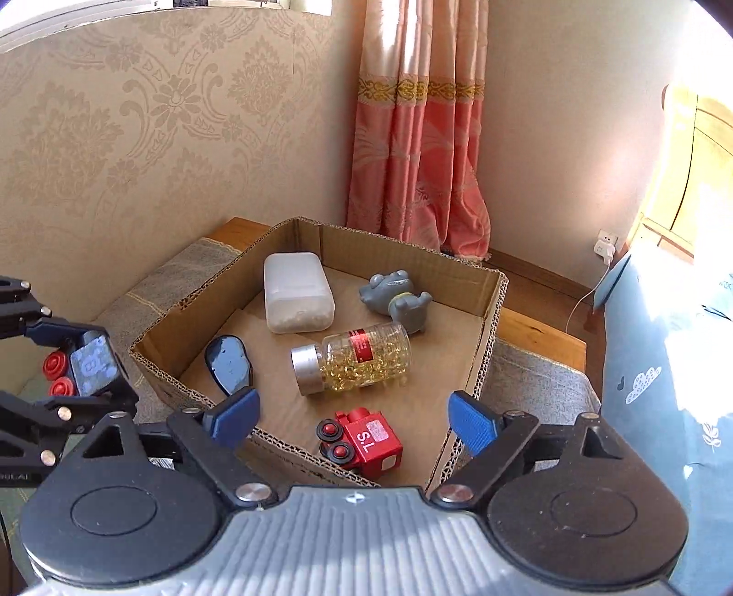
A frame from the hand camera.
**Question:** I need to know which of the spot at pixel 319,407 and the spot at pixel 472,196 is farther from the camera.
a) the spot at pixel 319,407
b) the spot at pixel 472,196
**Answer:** b)

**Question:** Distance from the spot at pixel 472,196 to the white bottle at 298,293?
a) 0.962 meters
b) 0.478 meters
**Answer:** a)

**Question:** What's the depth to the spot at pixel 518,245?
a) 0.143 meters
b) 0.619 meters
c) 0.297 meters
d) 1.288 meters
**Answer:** d)

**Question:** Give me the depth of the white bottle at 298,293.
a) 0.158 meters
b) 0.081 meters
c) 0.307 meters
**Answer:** c)

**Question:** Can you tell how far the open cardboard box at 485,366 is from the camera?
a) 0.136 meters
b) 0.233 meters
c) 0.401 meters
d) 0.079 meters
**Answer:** b)

